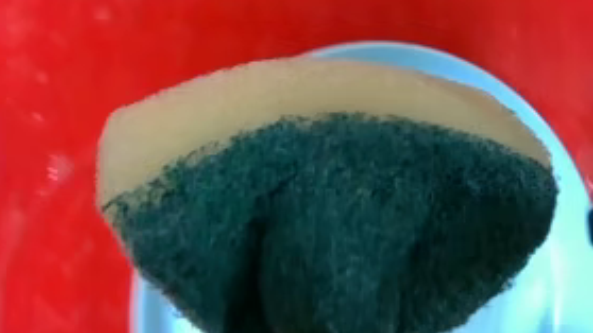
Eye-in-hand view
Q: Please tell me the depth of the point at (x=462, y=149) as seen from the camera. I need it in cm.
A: 8.3 cm
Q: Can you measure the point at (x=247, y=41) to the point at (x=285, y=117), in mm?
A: 178 mm
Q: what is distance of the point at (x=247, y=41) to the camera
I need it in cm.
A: 25.3 cm
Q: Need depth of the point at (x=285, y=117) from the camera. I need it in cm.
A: 8.1 cm
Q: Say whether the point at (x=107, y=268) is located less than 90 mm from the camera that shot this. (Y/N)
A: N
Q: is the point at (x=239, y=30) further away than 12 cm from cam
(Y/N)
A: Y
